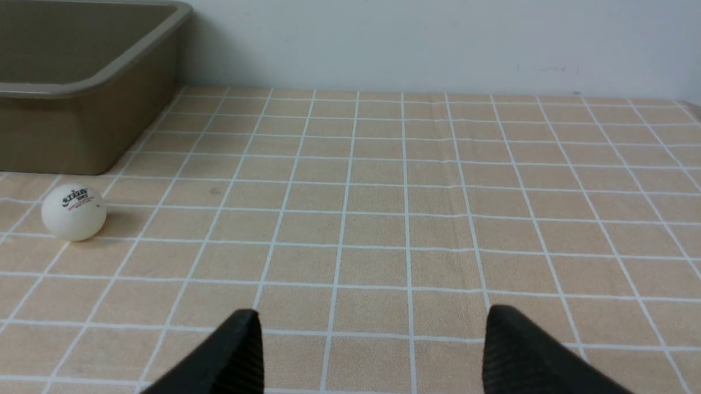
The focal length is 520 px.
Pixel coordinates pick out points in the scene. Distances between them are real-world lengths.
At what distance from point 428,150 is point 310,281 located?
0.628ft

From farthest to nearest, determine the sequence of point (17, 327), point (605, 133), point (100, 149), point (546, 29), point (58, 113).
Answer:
point (546, 29) → point (605, 133) → point (100, 149) → point (58, 113) → point (17, 327)

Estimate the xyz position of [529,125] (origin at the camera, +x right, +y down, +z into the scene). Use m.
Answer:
(0.174, -0.070, 0.508)

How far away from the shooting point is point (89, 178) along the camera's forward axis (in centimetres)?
43.3

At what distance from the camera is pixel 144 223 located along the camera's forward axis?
0.385 metres

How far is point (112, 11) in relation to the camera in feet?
1.755

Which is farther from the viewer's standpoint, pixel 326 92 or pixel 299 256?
pixel 326 92

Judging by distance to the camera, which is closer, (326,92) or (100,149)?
(100,149)

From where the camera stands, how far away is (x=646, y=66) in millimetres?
537

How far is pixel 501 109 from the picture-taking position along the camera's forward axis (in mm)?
537

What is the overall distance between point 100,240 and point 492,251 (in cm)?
27.3

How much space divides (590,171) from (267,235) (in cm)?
27.5

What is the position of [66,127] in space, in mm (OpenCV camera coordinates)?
(-211, -52, 393)

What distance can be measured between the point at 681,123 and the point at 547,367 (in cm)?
52.1

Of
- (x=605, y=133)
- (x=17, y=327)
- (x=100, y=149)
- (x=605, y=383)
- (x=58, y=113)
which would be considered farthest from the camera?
(x=605, y=133)

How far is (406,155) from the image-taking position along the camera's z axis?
0.463 meters

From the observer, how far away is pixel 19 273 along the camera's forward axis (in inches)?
13.48

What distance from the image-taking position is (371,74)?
56.9 centimetres

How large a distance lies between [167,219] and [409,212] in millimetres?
180

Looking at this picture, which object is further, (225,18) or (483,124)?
(225,18)

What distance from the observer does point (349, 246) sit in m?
0.362

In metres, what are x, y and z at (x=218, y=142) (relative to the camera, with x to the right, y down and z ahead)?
(-0.121, -0.051, 0.484)

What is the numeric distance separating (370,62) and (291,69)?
0.283 ft
